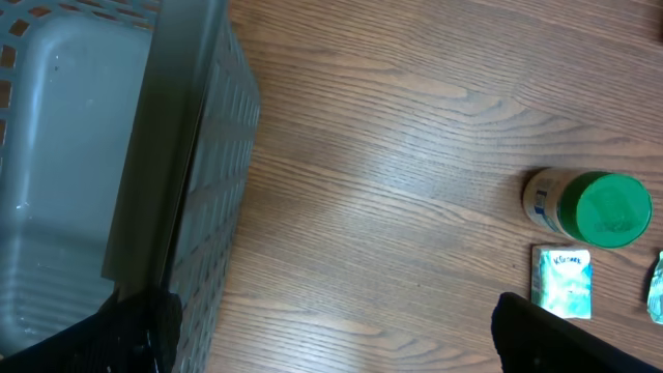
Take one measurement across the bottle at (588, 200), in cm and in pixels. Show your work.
True size ≈ 6.3 cm
Endpoints: (582, 241), (593, 171)
Apparent size = √((593 − 582)² + (241 − 171)²) = 71 px
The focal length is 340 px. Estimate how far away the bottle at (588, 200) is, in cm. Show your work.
Depth = focal length × true size / apparent size = 340 × 6.3 / 71 = 30.2 cm
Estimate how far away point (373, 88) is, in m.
0.361
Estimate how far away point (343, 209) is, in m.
0.376
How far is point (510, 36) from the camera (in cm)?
35.4
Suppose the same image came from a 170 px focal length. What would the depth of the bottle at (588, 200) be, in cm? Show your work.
Depth = focal length × true size / apparent size = 170 × 6.3 / 71 = 15.1 cm
